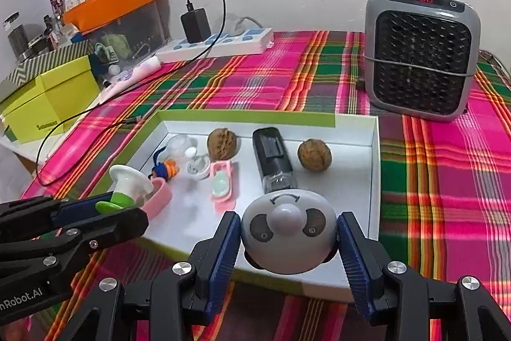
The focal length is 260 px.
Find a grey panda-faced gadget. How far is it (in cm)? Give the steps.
Pixel: (288, 234)
Edge pixels: (242, 231), (336, 231)
Size in pixels = 336 − 242 = 94 px
True size ≈ 4.2 cm
Depth = focal length × true size / size in pixels = 260 × 4.2 / 94 = 11.6 cm
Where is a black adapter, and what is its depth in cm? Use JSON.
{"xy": [195, 22], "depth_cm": 43.5}
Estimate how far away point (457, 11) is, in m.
0.163
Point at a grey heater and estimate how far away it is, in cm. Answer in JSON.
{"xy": [421, 37], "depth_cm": 19.4}
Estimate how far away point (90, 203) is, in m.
0.132
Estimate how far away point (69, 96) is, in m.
0.372
